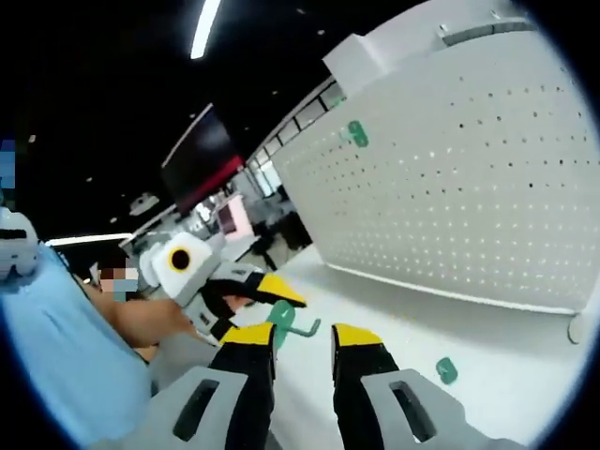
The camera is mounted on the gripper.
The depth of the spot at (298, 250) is 3.05 meters.
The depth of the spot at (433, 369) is 0.18 meters.
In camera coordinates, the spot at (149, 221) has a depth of 4.27 meters.
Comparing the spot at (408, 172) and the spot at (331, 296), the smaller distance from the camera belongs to the spot at (408, 172).
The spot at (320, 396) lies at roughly 0.24 meters from the camera.
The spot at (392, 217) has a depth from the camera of 0.31 meters.
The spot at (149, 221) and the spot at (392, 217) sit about 5.91 meters from each other.
